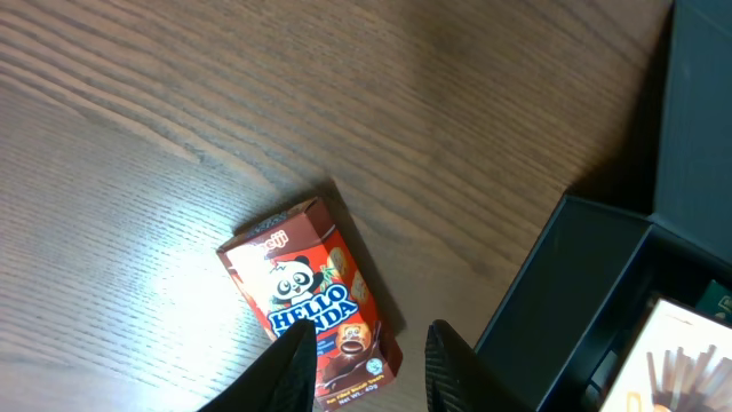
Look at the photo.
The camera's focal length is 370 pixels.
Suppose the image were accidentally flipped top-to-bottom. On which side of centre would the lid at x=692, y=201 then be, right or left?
Right.

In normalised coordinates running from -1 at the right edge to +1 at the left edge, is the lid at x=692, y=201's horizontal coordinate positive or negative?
Negative.

